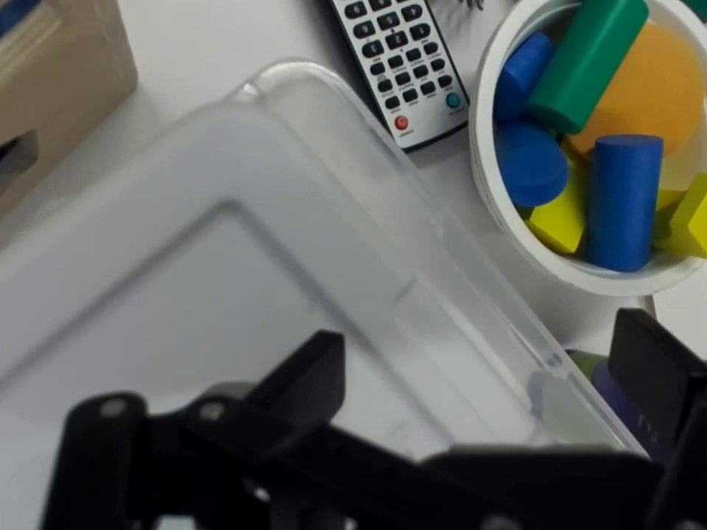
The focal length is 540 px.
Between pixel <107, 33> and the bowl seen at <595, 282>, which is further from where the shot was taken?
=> The bowl seen at <595, 282>.
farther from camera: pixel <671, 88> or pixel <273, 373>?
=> Pixel <671, 88>.
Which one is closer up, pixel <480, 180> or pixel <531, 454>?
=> Pixel <531, 454>.
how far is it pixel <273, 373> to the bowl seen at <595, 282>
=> 18.4 cm.
